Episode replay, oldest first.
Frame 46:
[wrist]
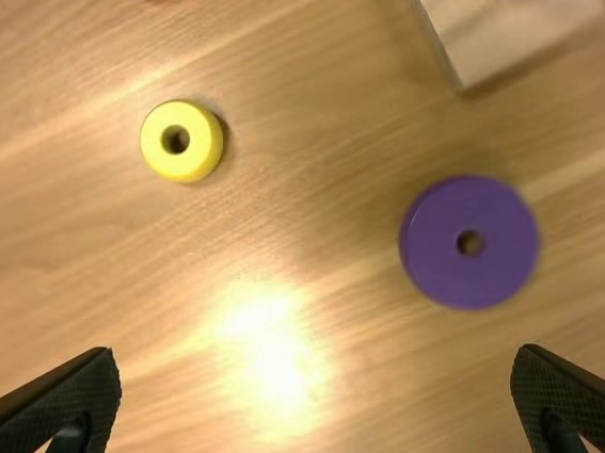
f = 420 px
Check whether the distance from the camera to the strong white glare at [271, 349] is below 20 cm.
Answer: no
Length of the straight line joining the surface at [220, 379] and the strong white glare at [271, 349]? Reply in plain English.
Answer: The distance of the surface at [220, 379] from the strong white glare at [271, 349] is about 3.9 cm.
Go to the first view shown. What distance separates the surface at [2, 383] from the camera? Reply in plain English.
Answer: The camera sees the surface at [2, 383] at a depth of 28.0 cm.
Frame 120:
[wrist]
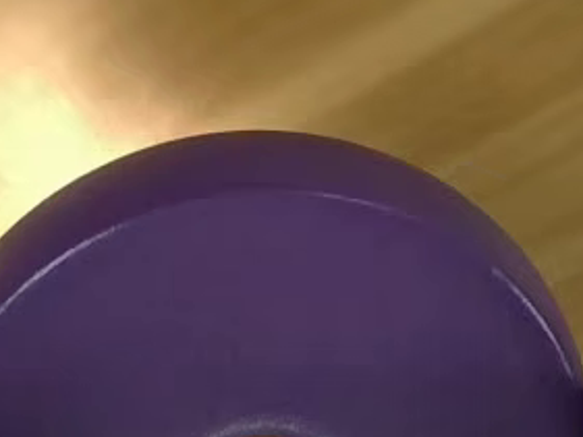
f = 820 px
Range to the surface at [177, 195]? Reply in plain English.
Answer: Seen from the camera, the surface at [177, 195] lies at a depth of 7.8 cm.
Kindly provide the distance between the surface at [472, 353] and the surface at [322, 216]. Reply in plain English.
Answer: Between the surface at [472, 353] and the surface at [322, 216], the distance is 2.1 cm.
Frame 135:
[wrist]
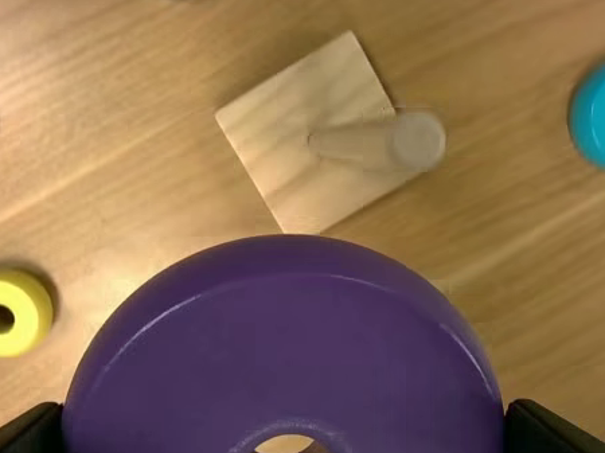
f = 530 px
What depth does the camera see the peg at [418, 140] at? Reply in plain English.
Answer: From the lens, the peg at [418, 140] is about 15.1 cm away.
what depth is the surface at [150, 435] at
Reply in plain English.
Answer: The distance between the camera and the surface at [150, 435] comes out to 7.9 cm.
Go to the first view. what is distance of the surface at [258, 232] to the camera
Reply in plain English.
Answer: The distance between the camera and the surface at [258, 232] comes out to 26.0 cm.
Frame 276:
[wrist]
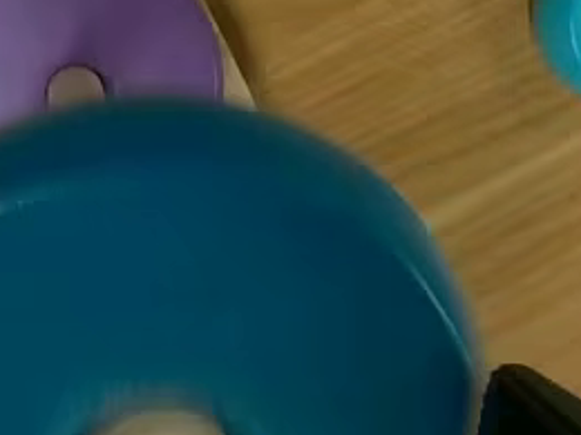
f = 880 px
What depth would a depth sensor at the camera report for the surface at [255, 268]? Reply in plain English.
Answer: The surface at [255, 268] appears at a camera distance of 7.5 cm.
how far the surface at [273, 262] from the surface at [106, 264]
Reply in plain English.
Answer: A straight line from the surface at [273, 262] to the surface at [106, 264] would be 1.4 cm long.
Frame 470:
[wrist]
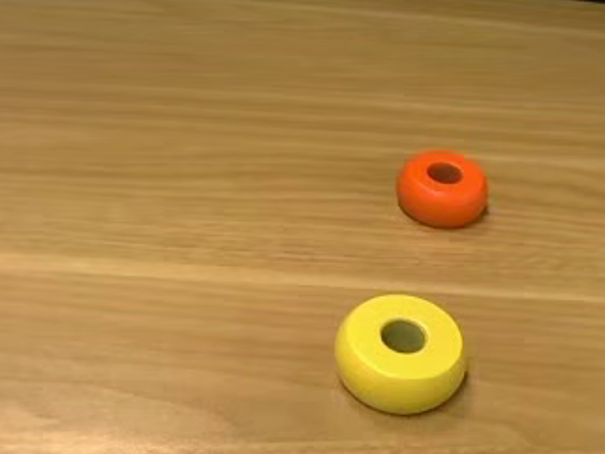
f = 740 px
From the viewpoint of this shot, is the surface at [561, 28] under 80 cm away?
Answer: yes
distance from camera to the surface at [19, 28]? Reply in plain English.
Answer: From where the picture was taken, the surface at [19, 28] is about 47.2 cm away.
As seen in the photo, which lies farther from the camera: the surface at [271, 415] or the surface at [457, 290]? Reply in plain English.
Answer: Looking at the surface at [271, 415] and the surface at [457, 290], the one further back is the surface at [457, 290].
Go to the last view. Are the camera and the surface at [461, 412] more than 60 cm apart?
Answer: no
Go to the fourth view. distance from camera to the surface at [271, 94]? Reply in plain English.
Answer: The distance from the camera to the surface at [271, 94] is 27.0 cm.
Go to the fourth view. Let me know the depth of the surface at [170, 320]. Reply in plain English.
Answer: The surface at [170, 320] appears at a camera distance of 7.4 cm.
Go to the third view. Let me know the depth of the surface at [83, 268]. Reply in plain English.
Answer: The picture puts the surface at [83, 268] at a depth of 29.6 cm.
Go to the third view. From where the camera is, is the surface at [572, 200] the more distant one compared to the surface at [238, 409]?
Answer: yes
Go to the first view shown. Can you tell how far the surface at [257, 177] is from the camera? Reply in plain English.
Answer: Along the camera's viewing axis, the surface at [257, 177] is 25.8 cm out.
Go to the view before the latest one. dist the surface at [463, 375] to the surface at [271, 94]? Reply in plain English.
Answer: The 3D distance between the surface at [463, 375] and the surface at [271, 94] comes to 19.6 cm.
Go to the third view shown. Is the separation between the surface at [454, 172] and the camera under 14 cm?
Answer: no
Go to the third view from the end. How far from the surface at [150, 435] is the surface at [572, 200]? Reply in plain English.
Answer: The actual distance between the surface at [572, 200] and the surface at [150, 435] is close to 31.2 cm.
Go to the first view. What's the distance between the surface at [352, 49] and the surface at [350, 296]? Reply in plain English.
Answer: The Euclidean distance from the surface at [352, 49] to the surface at [350, 296] measures 15.0 cm.
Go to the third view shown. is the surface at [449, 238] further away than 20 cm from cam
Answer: yes
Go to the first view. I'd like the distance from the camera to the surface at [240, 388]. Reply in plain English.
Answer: In camera coordinates, the surface at [240, 388] has a depth of 26.5 cm.
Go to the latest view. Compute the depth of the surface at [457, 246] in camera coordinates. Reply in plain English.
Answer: Along the camera's viewing axis, the surface at [457, 246] is 33.4 cm out.
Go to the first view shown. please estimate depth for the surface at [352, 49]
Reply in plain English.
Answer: The surface at [352, 49] is at a depth of 25.0 cm.
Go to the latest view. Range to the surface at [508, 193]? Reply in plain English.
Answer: From where the picture was taken, the surface at [508, 193] is about 37.1 cm away.
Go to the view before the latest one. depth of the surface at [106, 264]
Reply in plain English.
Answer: Looking through the camera, the surface at [106, 264] is about 7.2 cm away.
